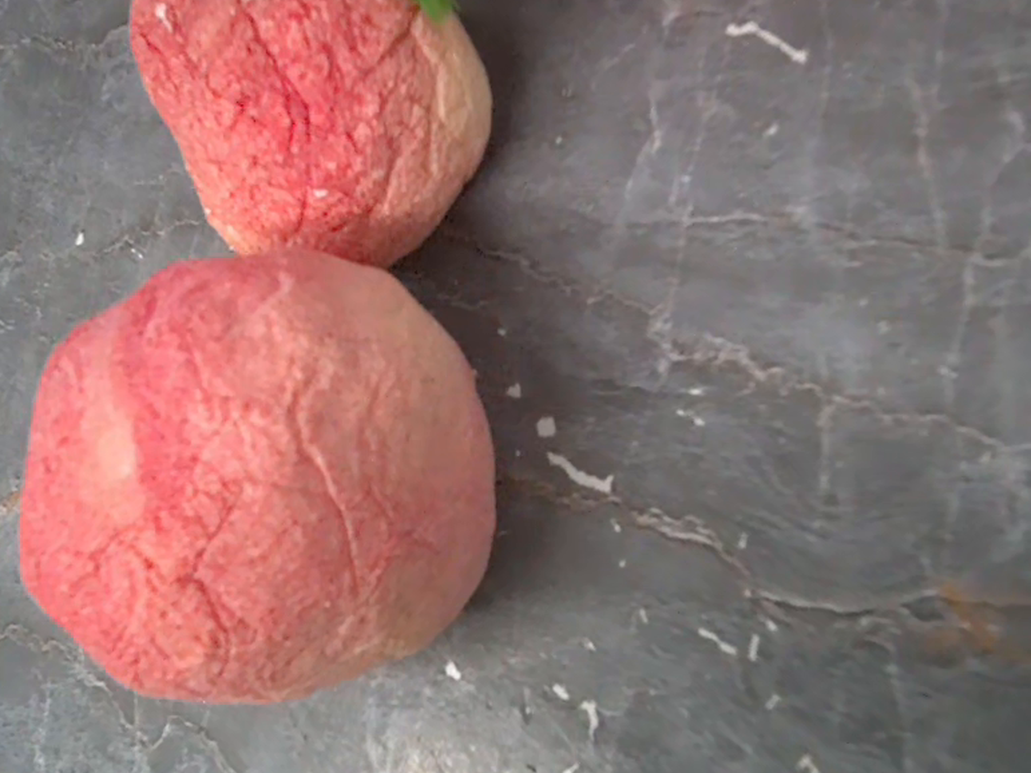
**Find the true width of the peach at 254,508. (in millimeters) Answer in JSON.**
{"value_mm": 68}

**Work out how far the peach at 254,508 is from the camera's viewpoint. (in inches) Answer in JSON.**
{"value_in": 4.6}

